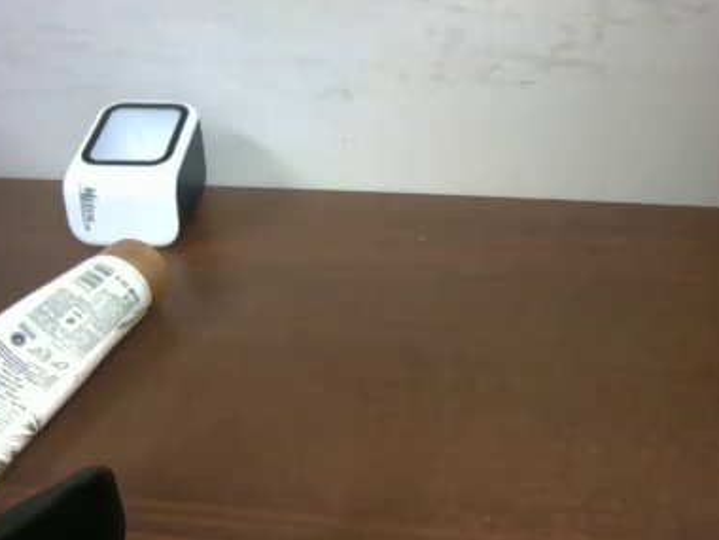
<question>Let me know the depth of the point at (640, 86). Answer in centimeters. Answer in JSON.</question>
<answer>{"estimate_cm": 54.6}</answer>
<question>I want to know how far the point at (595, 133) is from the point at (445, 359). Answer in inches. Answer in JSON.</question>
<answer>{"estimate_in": 12.4}</answer>
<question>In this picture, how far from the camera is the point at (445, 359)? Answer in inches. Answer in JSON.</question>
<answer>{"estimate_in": 15.4}</answer>
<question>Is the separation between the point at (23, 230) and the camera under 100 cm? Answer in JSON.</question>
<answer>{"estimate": true}</answer>
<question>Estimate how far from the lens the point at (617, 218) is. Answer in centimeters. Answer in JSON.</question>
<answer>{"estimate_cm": 57.2}</answer>
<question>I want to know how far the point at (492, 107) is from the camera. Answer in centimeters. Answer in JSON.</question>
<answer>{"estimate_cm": 57.5}</answer>
